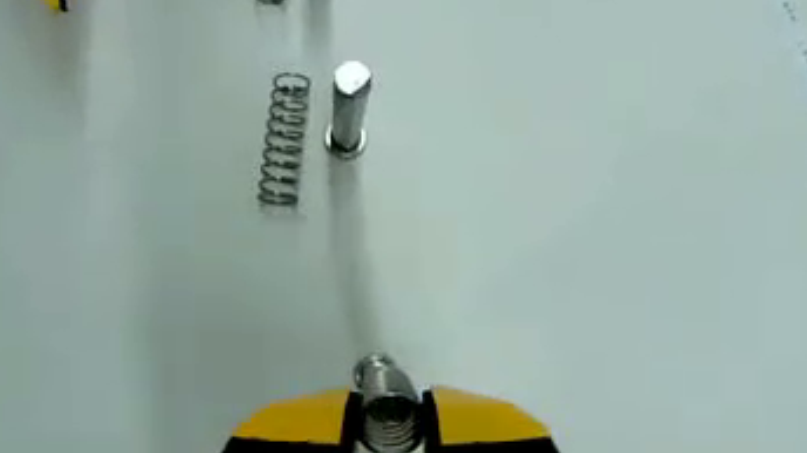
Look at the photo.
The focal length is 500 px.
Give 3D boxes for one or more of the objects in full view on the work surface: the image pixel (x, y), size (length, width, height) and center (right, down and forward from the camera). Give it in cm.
- silver metal pin: [353, 83], [1.3, 1.2, 5.7], [-1.9, -3.7, 17.0] cm

